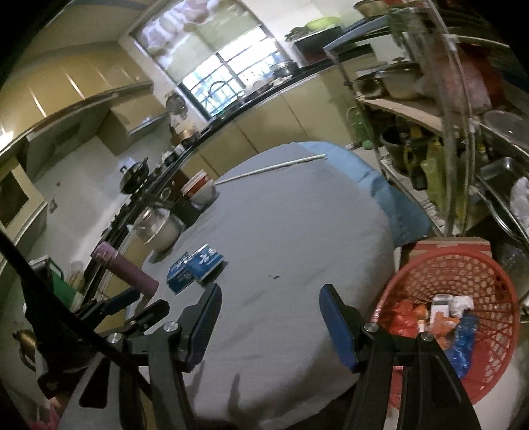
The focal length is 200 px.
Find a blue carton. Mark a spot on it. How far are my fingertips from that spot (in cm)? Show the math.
Where the fingertips would meet: at (269, 289), depth ≈ 12.9 cm
Blue carton: at (206, 259), depth ≈ 40.8 cm
Forward = object depth − fingertip depth = 40.8 − 12.9 = 27.9 cm
Right of the fingertips ≈ -12.8 cm
Down from the fingertips ≈ 1.7 cm
Straight-line distance = √(forward² + right² + down²) = √(27.9² + (-12.8)² + 1.7²) = 30.7 cm
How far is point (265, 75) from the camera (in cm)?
169.7
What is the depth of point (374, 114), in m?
1.076
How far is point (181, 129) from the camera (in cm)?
185.3
